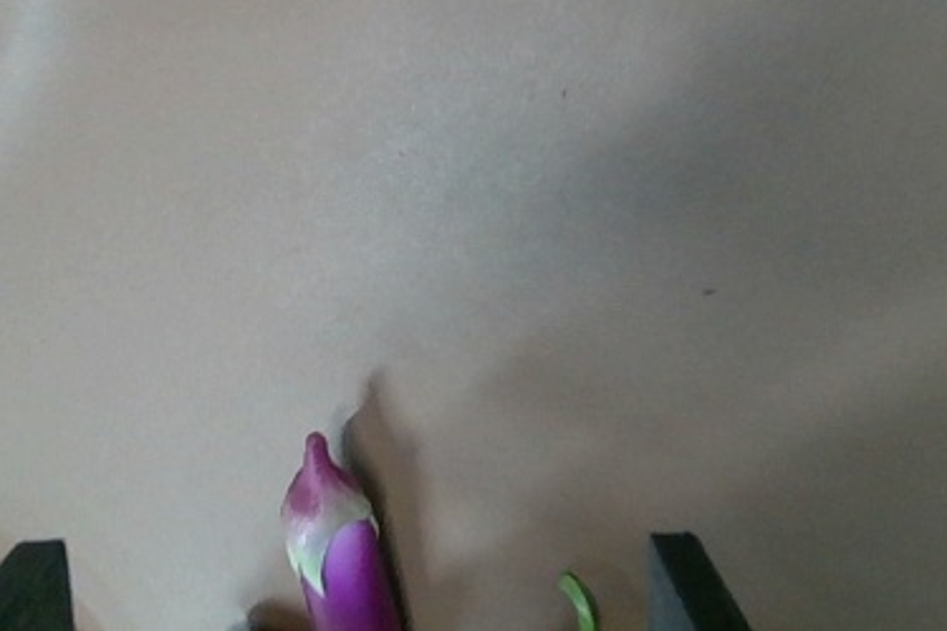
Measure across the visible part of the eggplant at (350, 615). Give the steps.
Real size ≈ 4.0 cm
Edges: (311, 621), (401, 608)
Apparent size = √((401 - 311)² + (621 - 608)²) = 91 px
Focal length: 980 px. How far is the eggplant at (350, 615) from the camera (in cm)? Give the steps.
Distance = focal length · real size / apparent size = 980 · 4.0 / 91 = 43.1 cm
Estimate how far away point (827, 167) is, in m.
0.269
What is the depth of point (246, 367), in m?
0.421
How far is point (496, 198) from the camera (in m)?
0.323
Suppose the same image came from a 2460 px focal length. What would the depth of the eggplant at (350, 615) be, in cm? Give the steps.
Distance = focal length · real size / apparent size = 2460 · 4.0 / 91 = 108.1 cm
